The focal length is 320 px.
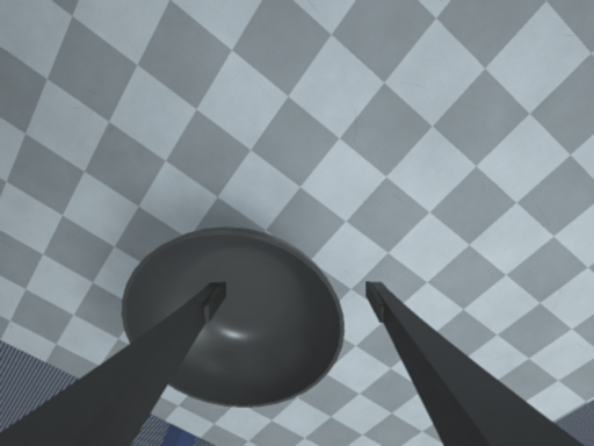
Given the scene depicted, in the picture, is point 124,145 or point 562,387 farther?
point 562,387

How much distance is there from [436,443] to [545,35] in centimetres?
38.3

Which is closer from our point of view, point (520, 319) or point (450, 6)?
point (450, 6)

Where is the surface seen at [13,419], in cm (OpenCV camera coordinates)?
(-139.8, 96.9, 156.3)

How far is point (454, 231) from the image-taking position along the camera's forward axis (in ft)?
0.80

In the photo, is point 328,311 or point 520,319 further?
point 520,319

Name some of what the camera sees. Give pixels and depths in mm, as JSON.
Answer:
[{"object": "bowl", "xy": [256, 318], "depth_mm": 279}]

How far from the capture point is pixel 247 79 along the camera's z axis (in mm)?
207

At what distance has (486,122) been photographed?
0.21m

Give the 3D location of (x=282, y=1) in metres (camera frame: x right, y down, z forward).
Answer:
(-0.009, -0.132, 0.190)

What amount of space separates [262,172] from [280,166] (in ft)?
0.04

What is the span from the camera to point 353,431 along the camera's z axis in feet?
1.12

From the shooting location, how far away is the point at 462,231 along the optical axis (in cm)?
24.5

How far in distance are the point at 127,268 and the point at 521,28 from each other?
1.077 feet

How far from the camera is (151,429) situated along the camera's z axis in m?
1.56

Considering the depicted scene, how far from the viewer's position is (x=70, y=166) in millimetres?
234

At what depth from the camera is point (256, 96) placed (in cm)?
21.1

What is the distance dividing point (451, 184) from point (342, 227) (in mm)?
85
